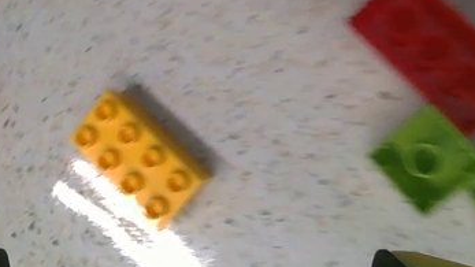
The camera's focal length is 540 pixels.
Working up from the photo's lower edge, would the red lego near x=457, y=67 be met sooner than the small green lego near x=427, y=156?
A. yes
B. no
B
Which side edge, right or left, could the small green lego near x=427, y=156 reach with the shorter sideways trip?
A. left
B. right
B
